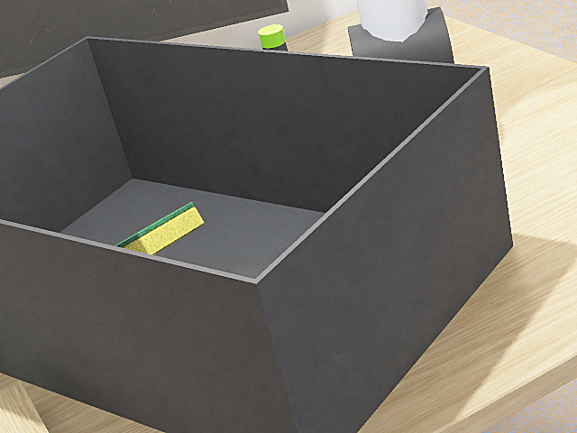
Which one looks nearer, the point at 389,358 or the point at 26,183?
the point at 389,358

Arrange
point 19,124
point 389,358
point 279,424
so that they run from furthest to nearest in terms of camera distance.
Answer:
point 19,124 → point 389,358 → point 279,424

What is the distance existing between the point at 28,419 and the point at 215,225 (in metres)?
0.409

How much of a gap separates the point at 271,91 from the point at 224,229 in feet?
0.631

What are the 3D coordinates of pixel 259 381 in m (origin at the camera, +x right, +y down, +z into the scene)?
(-0.025, 0.140, 0.946)

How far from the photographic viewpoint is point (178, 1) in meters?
1.593

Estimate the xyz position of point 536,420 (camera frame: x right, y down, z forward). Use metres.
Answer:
(0.463, 0.380, 2.070)

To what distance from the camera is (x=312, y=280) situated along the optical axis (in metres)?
0.937

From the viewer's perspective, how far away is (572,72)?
1.581 meters

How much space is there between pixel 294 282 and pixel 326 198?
18.18 inches

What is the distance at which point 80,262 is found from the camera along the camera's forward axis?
1.016m

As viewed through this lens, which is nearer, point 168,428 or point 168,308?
point 168,308

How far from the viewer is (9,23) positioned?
5.225 ft

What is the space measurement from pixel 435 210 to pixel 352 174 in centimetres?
24.8

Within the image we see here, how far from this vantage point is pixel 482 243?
3.866ft

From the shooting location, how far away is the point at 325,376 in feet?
3.201

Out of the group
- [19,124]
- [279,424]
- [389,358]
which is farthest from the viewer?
[19,124]

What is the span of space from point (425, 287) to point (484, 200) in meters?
0.134

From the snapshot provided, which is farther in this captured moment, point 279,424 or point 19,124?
point 19,124

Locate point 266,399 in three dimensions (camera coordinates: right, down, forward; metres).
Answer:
(-0.019, 0.157, 0.955)

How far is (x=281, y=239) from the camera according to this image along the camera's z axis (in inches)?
53.29

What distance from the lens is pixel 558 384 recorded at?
106.5 centimetres

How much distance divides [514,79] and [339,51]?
13.53 inches
